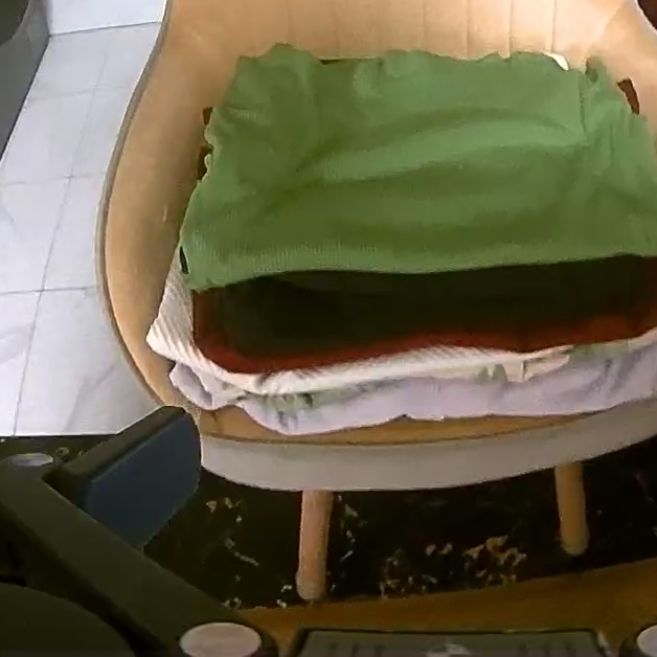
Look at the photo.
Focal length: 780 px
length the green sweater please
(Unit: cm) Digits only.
31.7
